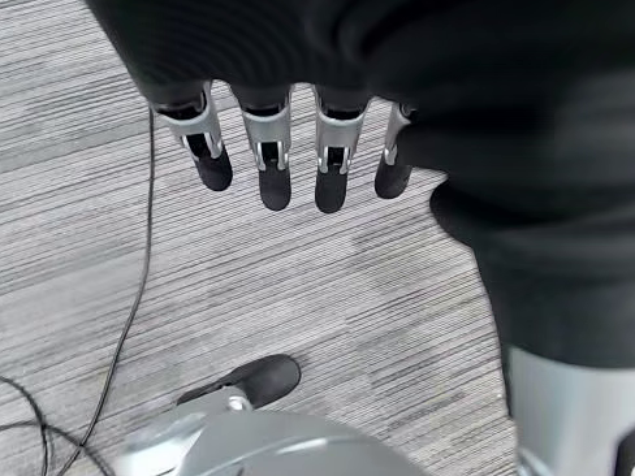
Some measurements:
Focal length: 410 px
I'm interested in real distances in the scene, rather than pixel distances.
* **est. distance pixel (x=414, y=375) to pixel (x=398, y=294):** 127mm
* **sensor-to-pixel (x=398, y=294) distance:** 649mm
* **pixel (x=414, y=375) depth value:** 623mm
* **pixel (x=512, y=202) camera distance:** 62mm
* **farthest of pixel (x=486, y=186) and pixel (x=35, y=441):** pixel (x=35, y=441)
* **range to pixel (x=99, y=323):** 573mm
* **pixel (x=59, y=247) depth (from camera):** 588mm
